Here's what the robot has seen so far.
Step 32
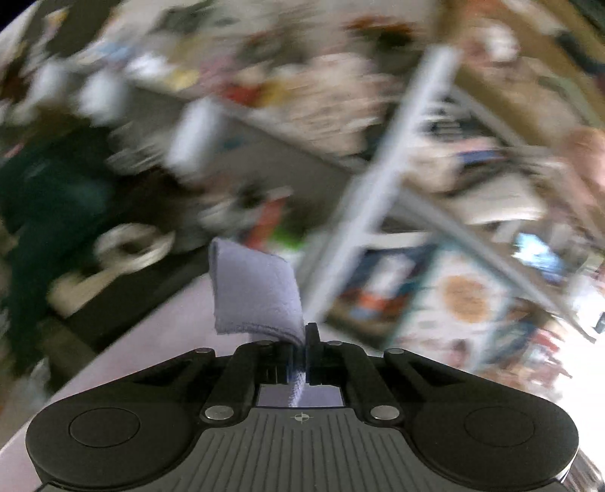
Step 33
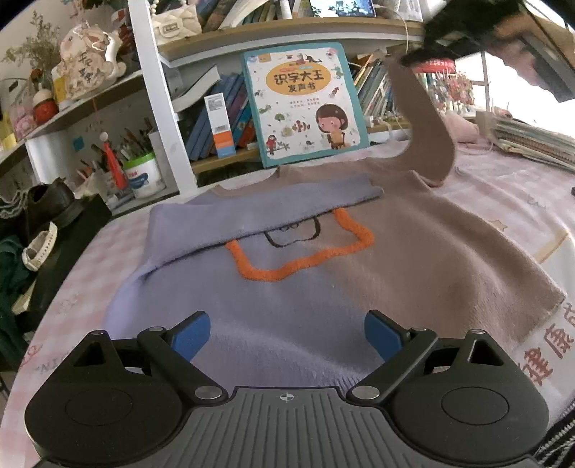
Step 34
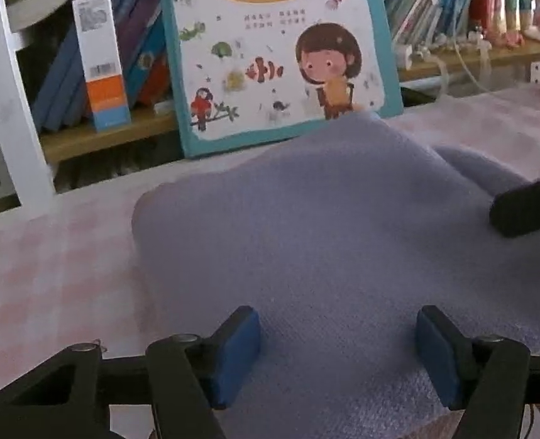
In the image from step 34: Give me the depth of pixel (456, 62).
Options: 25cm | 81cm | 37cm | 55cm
55cm
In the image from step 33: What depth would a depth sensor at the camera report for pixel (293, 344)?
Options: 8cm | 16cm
16cm
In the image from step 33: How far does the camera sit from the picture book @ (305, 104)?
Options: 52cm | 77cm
52cm
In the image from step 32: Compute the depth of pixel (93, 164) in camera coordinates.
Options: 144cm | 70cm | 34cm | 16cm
34cm
